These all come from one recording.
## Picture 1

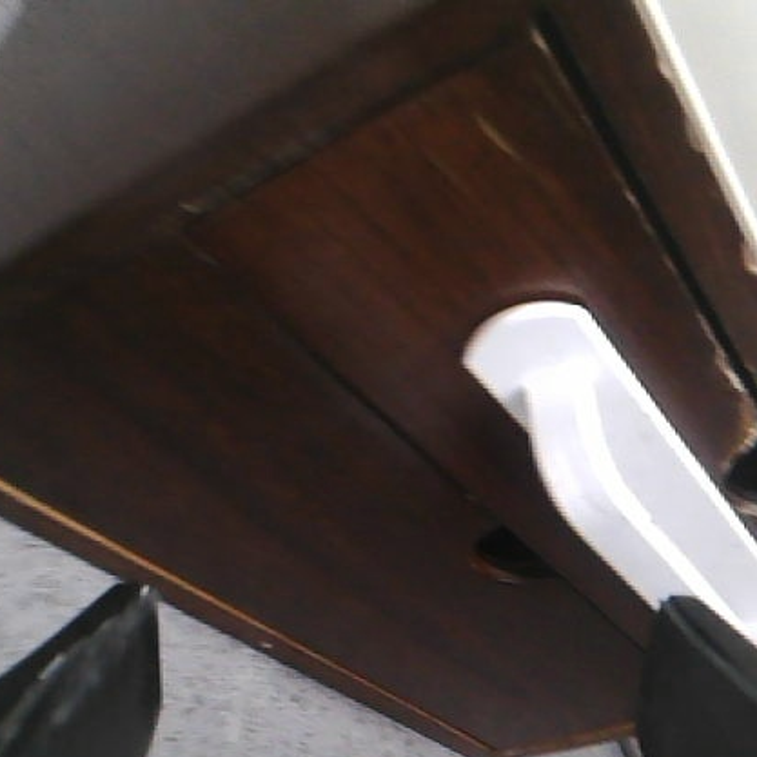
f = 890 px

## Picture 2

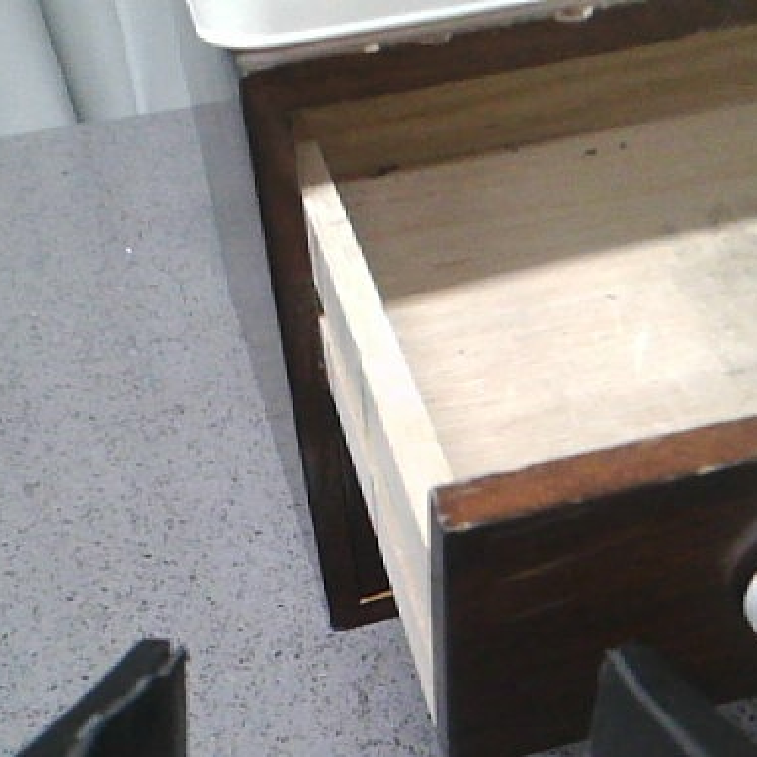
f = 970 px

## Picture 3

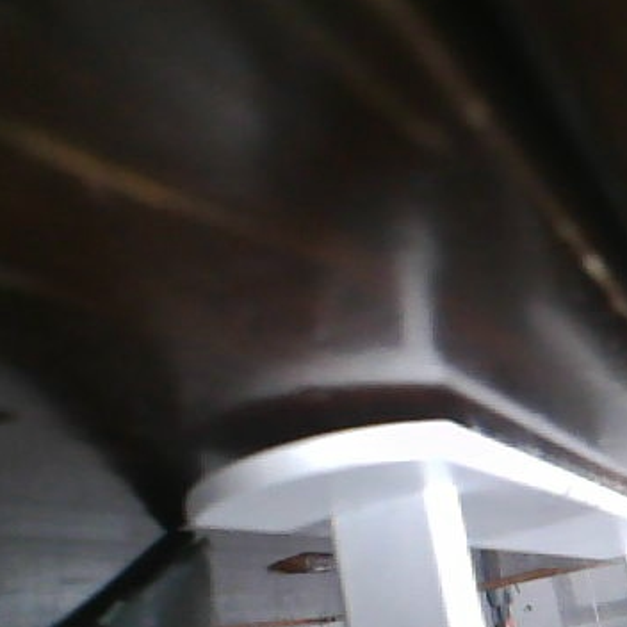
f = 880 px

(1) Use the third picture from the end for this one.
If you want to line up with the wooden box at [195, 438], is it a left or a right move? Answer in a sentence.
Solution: Measured against the claw, the wooden box at [195, 438] lies left.
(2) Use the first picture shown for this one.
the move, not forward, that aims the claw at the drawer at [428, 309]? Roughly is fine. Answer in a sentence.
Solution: In the plane perpendicular to the gripper's axis, the tool must move to align with the drawer at [428, 309] by 0.01 metres to the right and 0.02 metres up.
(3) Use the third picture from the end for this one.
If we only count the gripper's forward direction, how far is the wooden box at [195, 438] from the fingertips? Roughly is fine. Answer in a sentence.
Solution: The axial distance from the jaws to the wooden box at [195, 438] is 0.12 metres.
